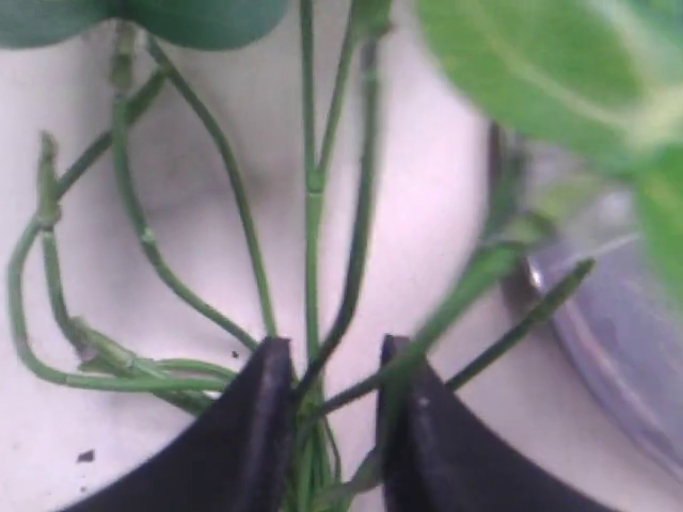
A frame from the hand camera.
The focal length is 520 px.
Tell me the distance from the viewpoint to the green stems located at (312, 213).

15.8 centimeters

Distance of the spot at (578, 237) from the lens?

16.0 centimeters

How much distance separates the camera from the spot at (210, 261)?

15.2 centimeters

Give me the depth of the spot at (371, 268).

15.8 centimeters

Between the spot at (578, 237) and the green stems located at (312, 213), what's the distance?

8.1 centimeters

